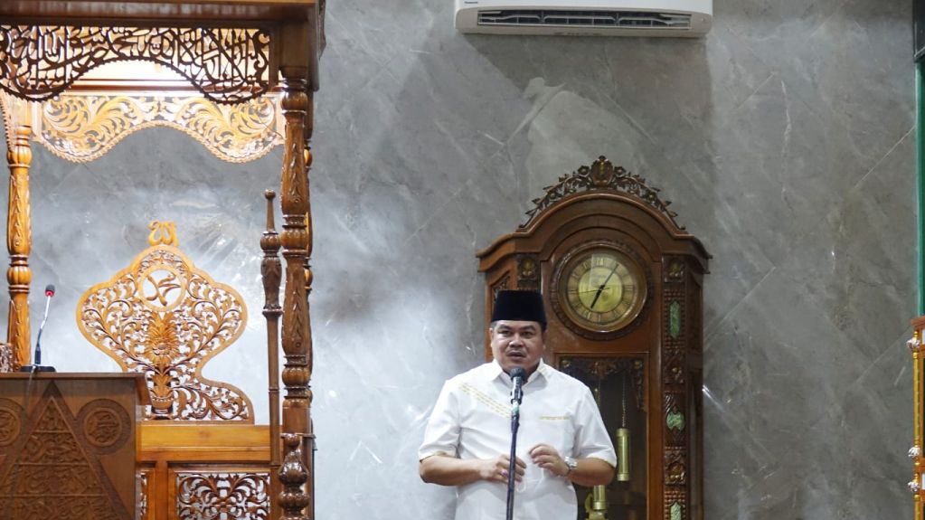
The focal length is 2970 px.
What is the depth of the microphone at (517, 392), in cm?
923.8
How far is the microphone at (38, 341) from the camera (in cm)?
1000.8
